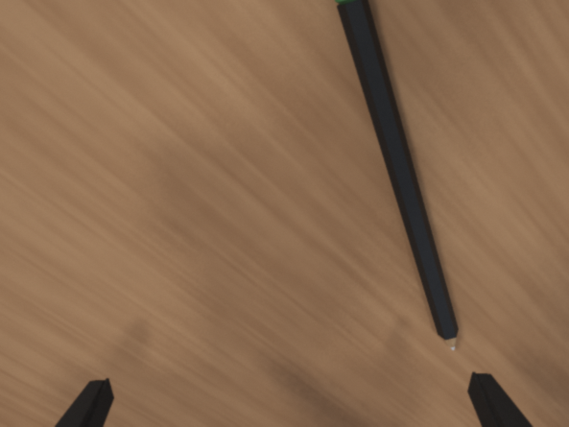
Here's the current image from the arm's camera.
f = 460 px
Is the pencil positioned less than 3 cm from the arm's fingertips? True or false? false
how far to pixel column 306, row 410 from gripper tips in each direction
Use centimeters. right by 0.6 cm, down by 7.8 cm, forward by 5.1 cm
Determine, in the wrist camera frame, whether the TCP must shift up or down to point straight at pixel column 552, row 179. up
